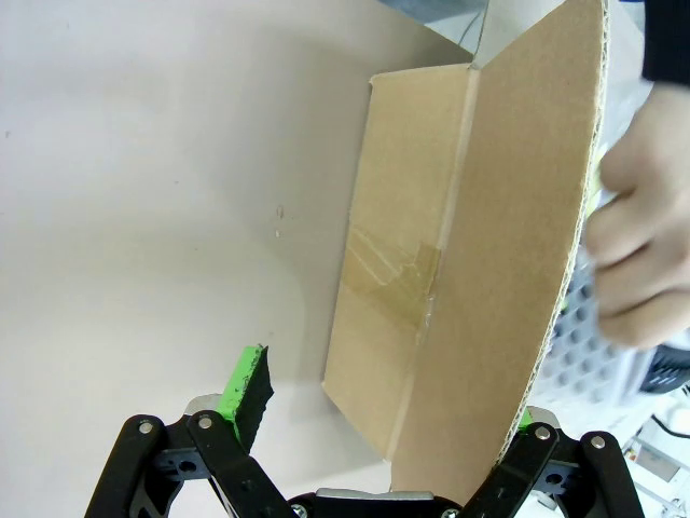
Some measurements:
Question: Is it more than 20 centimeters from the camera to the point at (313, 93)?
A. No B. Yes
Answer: B. Yes

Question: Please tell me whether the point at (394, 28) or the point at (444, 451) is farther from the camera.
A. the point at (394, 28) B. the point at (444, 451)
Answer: A. the point at (394, 28)

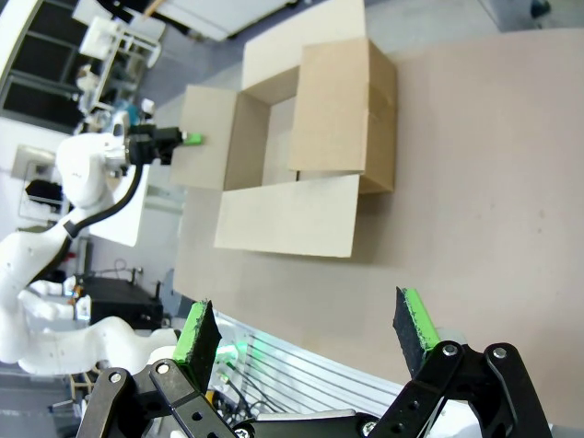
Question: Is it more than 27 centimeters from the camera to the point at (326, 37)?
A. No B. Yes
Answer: B. Yes

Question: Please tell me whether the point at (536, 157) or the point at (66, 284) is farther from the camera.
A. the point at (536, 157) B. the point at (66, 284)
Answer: B. the point at (66, 284)

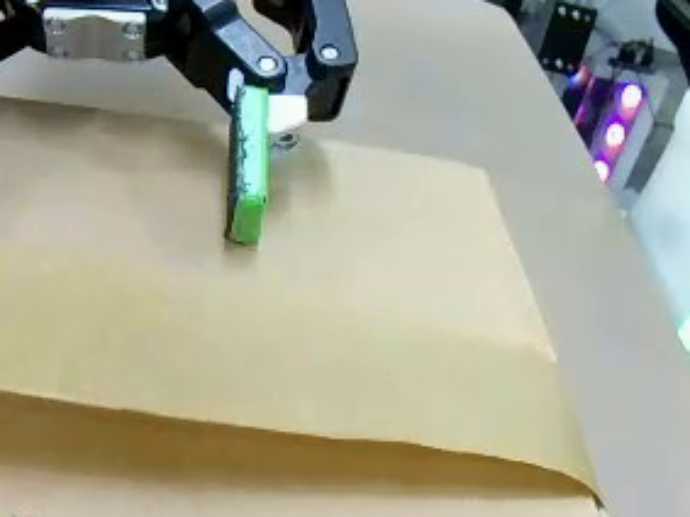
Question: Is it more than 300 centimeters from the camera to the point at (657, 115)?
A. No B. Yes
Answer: A. No

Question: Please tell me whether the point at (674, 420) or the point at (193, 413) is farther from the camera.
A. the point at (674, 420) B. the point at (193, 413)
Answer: A. the point at (674, 420)

